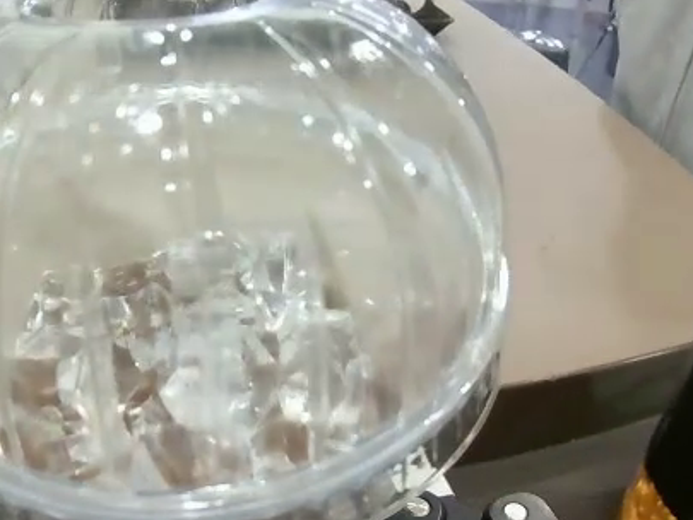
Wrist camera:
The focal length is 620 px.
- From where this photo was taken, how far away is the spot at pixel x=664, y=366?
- 0.265 meters.
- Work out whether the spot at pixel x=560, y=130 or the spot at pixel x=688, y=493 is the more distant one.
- The spot at pixel x=560, y=130.
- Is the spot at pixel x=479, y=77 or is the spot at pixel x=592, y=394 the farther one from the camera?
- The spot at pixel x=479, y=77.
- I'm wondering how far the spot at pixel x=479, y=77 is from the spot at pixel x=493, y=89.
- 0.027 meters.
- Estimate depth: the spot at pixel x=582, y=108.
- 0.559 meters.
